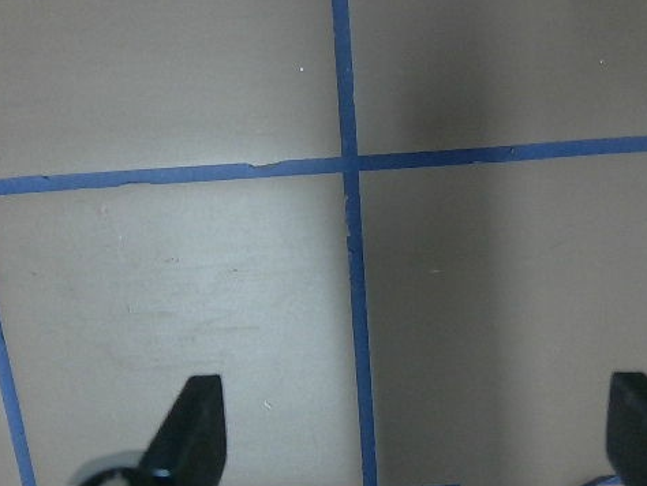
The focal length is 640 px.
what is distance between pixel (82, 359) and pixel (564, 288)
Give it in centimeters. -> 32.4 centimeters
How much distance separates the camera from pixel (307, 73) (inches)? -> 15.2 inches
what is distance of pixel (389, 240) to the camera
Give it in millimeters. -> 409 millimeters
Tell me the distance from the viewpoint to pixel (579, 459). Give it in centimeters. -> 44.1 centimeters
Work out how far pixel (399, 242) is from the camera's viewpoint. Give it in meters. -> 0.409 meters
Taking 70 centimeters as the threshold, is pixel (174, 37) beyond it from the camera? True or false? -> False
